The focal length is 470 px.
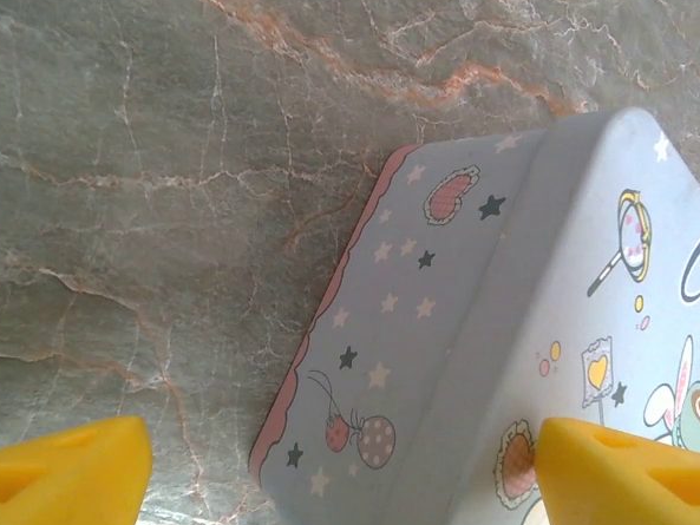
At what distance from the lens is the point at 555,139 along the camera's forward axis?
10.0 centimetres

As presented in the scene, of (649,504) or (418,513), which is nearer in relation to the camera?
(649,504)

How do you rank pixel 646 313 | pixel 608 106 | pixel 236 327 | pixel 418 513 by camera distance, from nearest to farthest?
pixel 418 513 < pixel 646 313 < pixel 236 327 < pixel 608 106

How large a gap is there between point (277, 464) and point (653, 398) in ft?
0.318

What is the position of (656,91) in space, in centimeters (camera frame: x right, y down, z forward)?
(15.8, -8.8, 24.4)

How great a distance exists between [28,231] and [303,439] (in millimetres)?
83

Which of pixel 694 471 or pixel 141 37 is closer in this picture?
pixel 694 471

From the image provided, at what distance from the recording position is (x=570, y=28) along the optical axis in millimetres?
200

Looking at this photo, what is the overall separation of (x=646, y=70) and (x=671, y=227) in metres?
0.170

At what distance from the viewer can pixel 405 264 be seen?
4.73 inches

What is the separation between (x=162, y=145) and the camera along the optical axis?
0.117 m

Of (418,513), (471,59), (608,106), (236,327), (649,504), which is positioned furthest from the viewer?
(608,106)

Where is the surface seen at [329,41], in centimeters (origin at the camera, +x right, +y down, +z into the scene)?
(-0.6, -6.6, 13.9)

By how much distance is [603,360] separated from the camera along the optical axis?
3.96 inches

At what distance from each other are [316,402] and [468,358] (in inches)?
1.90

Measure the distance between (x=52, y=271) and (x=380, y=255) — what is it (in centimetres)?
8.3

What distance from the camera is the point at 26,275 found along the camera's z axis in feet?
0.343

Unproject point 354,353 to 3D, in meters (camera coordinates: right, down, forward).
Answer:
(0.001, 0.023, 0.119)

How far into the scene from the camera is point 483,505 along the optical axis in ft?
0.276

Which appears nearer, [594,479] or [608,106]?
[594,479]

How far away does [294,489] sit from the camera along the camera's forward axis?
0.372 feet

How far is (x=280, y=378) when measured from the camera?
14.4cm

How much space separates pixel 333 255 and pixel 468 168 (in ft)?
0.167
